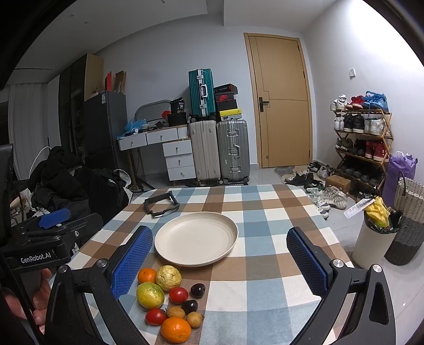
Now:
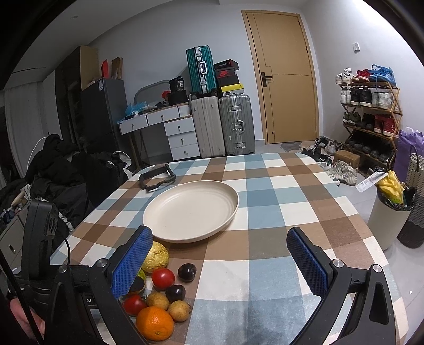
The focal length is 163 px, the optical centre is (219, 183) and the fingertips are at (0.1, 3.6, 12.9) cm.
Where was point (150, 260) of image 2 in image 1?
[169, 280]
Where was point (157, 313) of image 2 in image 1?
[180, 321]
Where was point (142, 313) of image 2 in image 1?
[167, 322]
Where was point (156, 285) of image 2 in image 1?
[173, 301]
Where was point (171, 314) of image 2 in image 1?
[189, 322]
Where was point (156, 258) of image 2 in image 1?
[174, 279]
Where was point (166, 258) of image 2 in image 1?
[180, 278]
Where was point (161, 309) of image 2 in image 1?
[181, 318]
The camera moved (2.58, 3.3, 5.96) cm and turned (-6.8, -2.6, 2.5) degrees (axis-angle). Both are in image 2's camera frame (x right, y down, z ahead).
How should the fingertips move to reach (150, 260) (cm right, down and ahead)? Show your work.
Match in image 1: (169, 280)
Lens distortion: significant, but it mostly cancels in the depth
Corrected for the turn = (169, 280) rotated by (6.8, 2.6, -2.5) degrees = (183, 256)
Parallax in x = 183 - 150 = 33 px
Pixels from centre = 183 - 219 = -36 px
Depth = (focal length * move right - pixels from centre * move ahead) / parallax = (163 * 2.58 - (-36) * 5.96) / 33 = (420.54 - (-214.56)) / 33 = 635.1 / 33 = 19.2 cm
Right of the camera ≈ -9.6 cm
Down from the camera ≈ 10.5 cm
Offset = (right, down, depth) - fingertips = (-9.6, 10.5, 19.2) - (0.1, 3.6, 12.9) = (-9.7, 6.9, 6.3) cm
Between the fingers? no
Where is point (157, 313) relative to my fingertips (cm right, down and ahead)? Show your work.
Match in image 1: (180, 321)
Lens distortion: too large to triangulate
Depth ≈ 11.9 cm
Right of the camera ≈ -6.4 cm
Down from the camera ≈ 13.3 cm
Offset = (right, down, depth) - fingertips = (-6.4, 13.3, 11.9) - (0.1, 3.6, 12.9) = (-6.5, 9.7, -1.0) cm
Between the fingers? no
